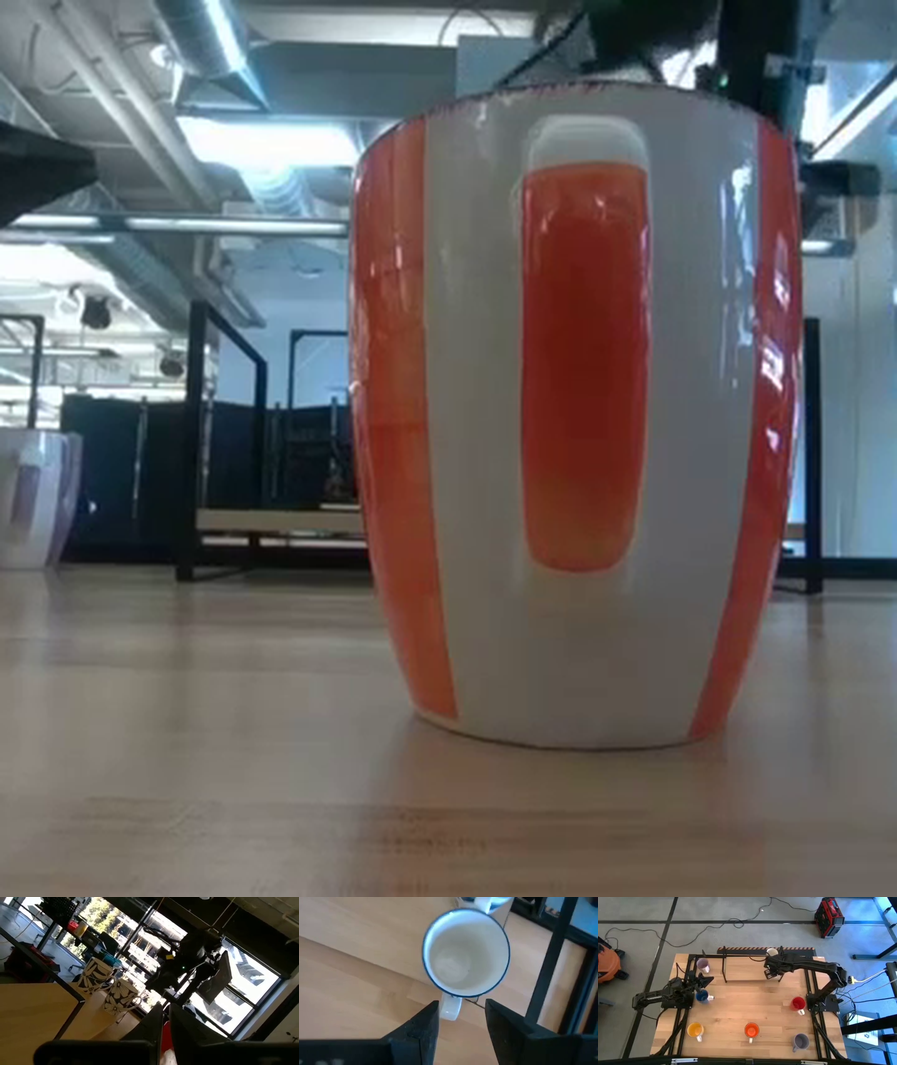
the handle at x=450, y=1008 depth along approach from the fingertips = 3.6 cm
claw alignment to the handle at x=450, y=1008 = left 0.8 cm and down 2.2 cm
